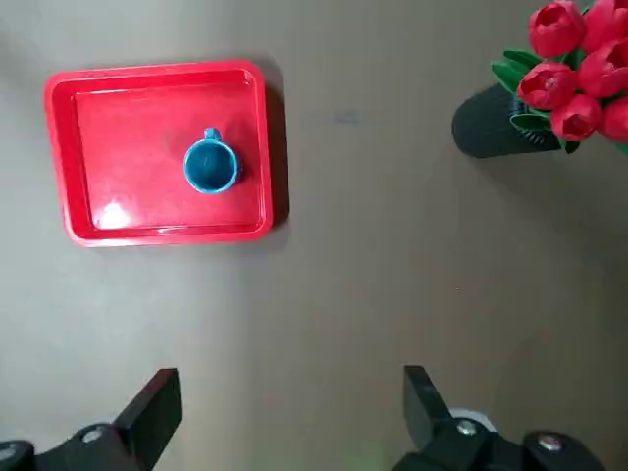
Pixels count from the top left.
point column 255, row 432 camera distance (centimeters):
67.2
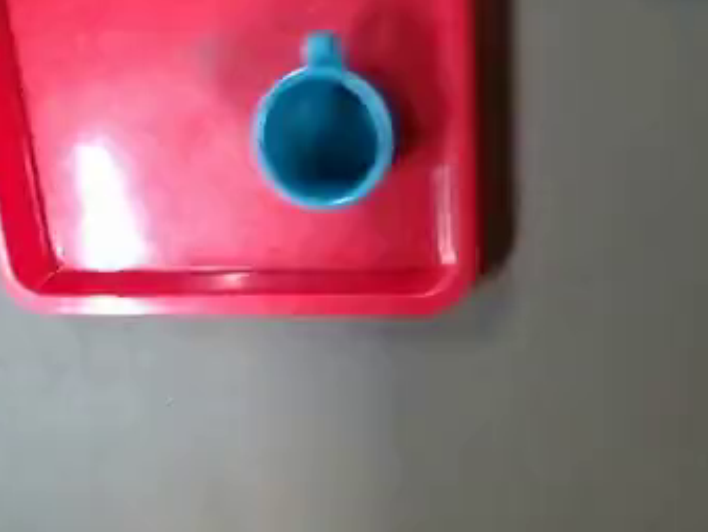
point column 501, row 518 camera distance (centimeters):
55.7
